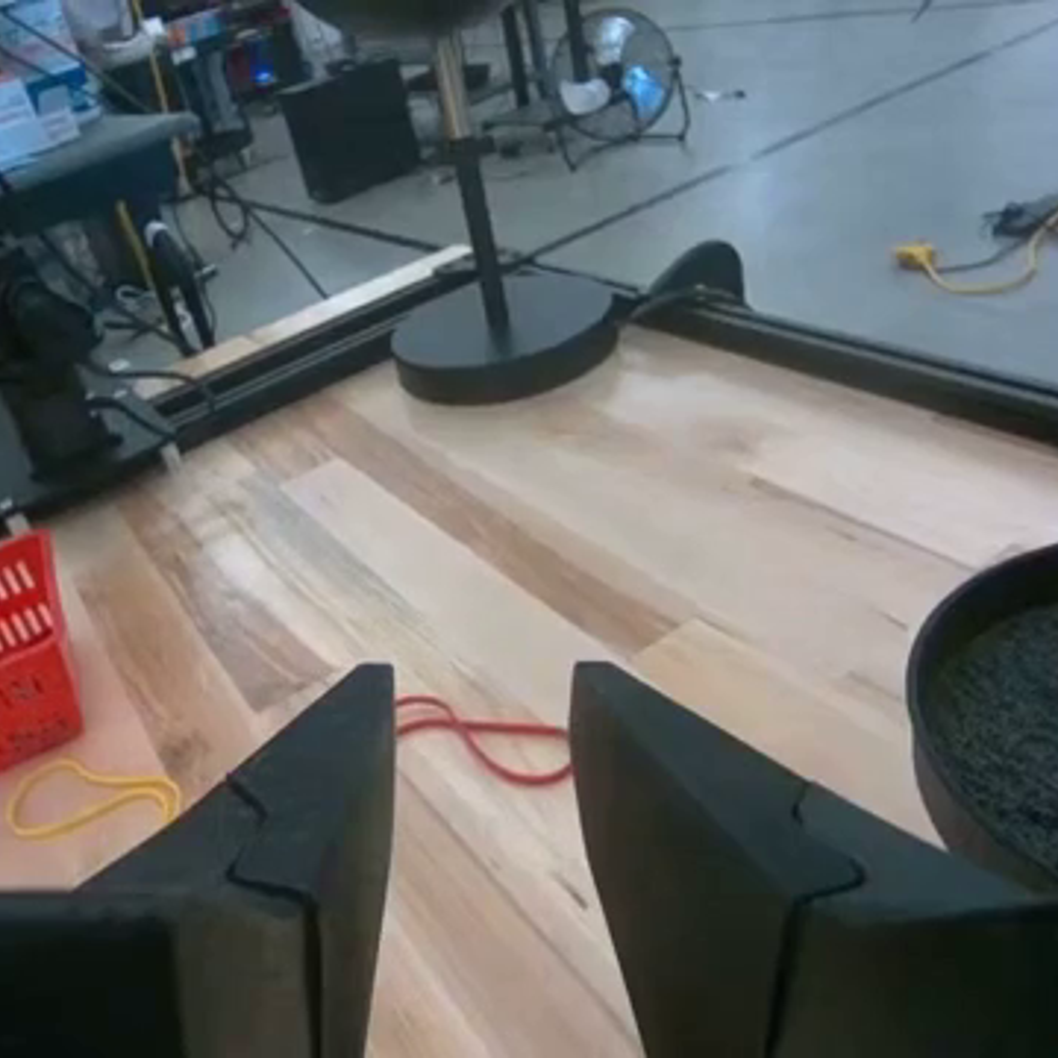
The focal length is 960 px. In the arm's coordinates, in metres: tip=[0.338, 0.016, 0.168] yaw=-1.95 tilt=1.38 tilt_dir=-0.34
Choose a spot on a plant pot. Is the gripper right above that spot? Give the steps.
Plant pot: pixel (1027, 677)
Going straight down, the gripper lands: below the picture
Error right in the picture ≈ 0.115 m
Error up in the picture ≈ 0.086 m
Picture right, in the arm's axes = (cos(yaw), sin(yaw)) = (cos(-1.95), sin(-1.95)) = (-0.370, -0.929)
Picture up, in the arm's axes = (-sin(yaw), cos(yaw)) = (0.929, -0.370)
Move = error right × picture right + error up × picture up = 0.115 × (-0.370, -0.929) + 0.086 × (0.929, -0.370) = (0.037, -0.139) m
New position = tip + move = (0.338, 0.016) + (0.037, -0.139) = (0.375, -0.123) m
Distance to move = √(0.037² + (-0.139)²) = 0.144 m
Lined up (within 0.02 m)? 0.144 ≥ 0.02, so no
